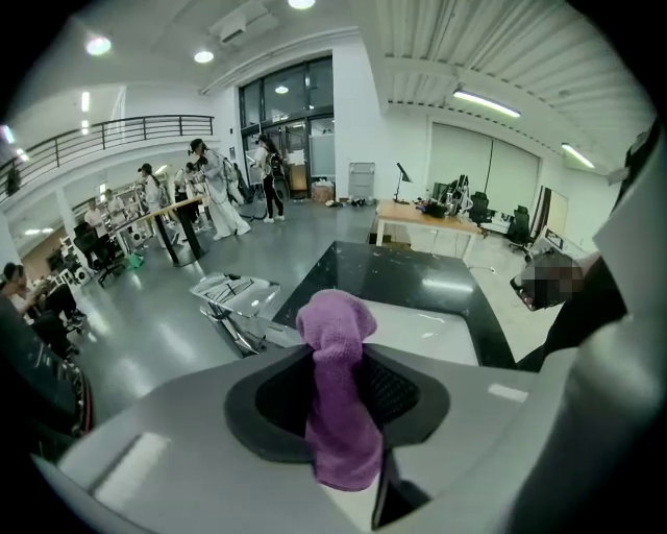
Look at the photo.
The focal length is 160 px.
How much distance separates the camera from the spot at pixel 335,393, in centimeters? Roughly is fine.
About 8 cm.
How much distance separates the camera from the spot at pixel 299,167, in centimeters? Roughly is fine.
About 410 cm.
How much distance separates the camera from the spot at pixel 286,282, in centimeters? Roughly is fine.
About 137 cm.
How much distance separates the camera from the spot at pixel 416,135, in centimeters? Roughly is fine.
About 276 cm.
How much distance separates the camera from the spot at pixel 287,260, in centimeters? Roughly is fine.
About 169 cm.
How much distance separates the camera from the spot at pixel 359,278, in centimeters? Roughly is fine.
About 42 cm.
